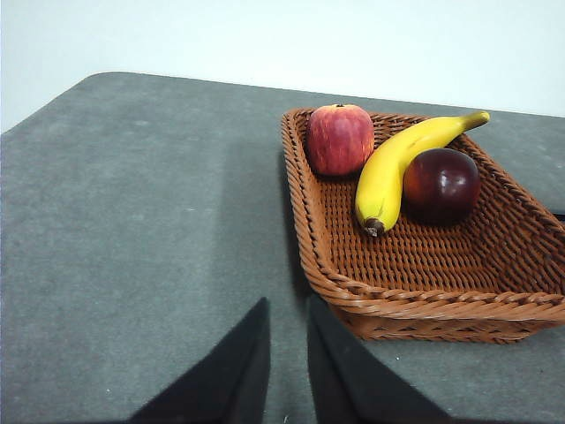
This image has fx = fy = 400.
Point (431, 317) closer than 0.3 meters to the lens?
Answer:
yes
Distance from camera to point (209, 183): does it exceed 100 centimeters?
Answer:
no
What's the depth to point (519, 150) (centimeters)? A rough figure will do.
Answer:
The camera is 58 centimeters from point (519, 150).
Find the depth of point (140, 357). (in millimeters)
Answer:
I'd say 231 millimeters.
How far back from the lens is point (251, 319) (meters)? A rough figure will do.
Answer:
Depth: 0.11 meters.
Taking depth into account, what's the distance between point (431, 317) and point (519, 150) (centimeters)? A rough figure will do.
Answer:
About 48 centimeters.
